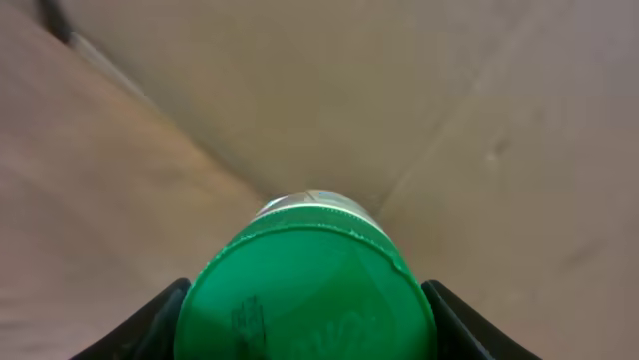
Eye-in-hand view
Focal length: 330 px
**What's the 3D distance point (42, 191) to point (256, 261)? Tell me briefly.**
The actual distance between point (42, 191) and point (256, 261) is close to 39.2 cm.

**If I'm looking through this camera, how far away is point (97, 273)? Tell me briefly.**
Point (97, 273) has a depth from the camera of 31.1 cm.

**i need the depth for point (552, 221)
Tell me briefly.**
Point (552, 221) lies at roughly 24.6 cm from the camera.

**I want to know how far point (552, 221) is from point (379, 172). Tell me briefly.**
The segment joining point (552, 221) and point (379, 172) has a length of 14.4 cm.

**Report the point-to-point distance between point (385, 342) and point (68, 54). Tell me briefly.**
The 3D distance between point (385, 342) and point (68, 54) comes to 62.6 cm.

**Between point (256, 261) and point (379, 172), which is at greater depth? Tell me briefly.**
Between point (379, 172) and point (256, 261), the one that lies farther from the camera is point (379, 172).

